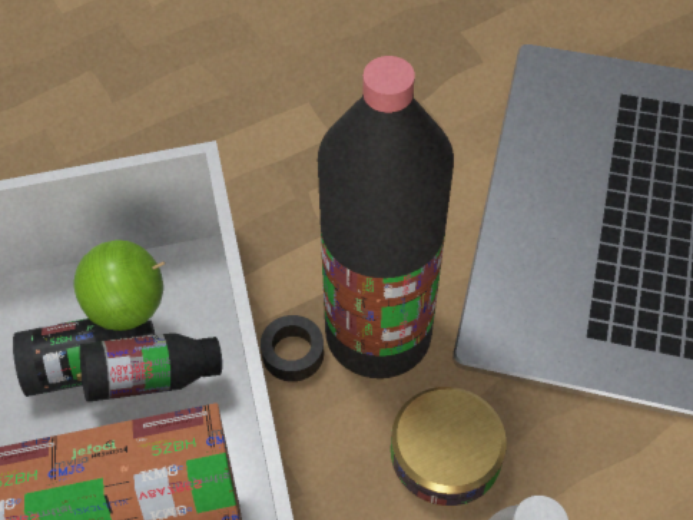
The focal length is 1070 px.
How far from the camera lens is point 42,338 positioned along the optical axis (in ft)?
2.706

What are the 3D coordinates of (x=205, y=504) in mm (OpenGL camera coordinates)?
(-94, -163, -712)

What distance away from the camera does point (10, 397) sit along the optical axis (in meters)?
0.855

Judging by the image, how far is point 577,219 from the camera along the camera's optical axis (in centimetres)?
93.3

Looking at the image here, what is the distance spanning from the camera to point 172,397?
85.4 centimetres

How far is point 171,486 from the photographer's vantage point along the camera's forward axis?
2.280 ft

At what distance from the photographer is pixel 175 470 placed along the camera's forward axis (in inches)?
27.53

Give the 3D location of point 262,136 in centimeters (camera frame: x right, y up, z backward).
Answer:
(-7.9, 11.5, -100.0)

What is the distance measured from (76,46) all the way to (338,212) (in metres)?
0.494

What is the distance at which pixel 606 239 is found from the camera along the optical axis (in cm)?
92.1

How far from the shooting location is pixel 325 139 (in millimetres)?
691

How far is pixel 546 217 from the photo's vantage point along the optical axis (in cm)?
93.5

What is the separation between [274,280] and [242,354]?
0.251 feet

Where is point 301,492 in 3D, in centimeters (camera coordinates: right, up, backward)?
(-3.5, -17.6, -81.6)
